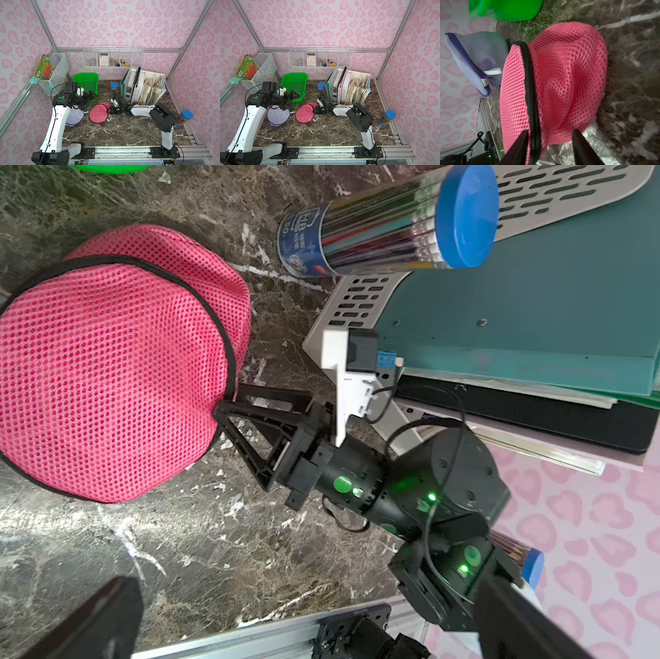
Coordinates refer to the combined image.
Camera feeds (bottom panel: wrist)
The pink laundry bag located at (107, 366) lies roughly 21.9 centimetres from the fingertips.
